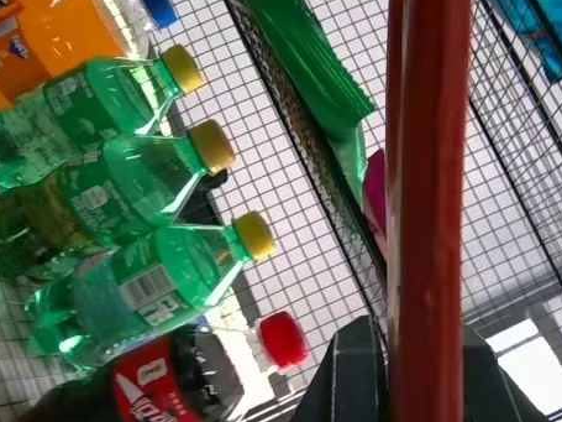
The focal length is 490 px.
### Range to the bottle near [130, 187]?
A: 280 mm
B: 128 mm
A

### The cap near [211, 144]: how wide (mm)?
20 mm

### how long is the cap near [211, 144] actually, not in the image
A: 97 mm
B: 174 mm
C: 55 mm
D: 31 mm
D

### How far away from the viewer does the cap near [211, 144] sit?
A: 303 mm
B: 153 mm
A

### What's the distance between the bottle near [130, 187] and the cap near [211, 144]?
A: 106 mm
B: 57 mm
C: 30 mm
B

